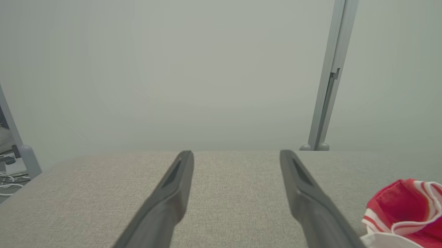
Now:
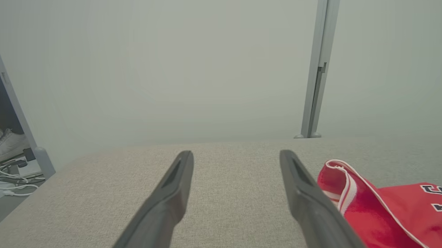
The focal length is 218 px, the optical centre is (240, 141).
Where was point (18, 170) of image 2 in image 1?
[6, 167]
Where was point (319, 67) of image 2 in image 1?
[332, 73]
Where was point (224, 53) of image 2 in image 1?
[230, 53]
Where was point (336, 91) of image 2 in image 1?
[348, 99]
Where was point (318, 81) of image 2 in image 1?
[329, 88]
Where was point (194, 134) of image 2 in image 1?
[193, 139]
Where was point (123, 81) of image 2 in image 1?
[119, 78]
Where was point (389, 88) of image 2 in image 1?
[404, 99]
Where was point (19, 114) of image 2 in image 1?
[5, 109]
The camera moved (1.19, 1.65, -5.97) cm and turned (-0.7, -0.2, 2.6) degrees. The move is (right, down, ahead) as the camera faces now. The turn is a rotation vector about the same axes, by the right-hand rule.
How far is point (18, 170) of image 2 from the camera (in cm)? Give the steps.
Same point in image 1: (6, 167)
Lens distortion: too large to triangulate
Estimated depth: about 101.4 cm
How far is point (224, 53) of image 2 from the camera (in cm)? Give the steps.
Same point in image 1: (230, 53)
Lens distortion: small
Without the rotation = (230, 53) rotated by (0.7, 0.2, -2.6) degrees = (227, 50)
Disparity in x = 227 - 224 = 3 px, too small to triangulate
Estimated depth: about 69.2 cm
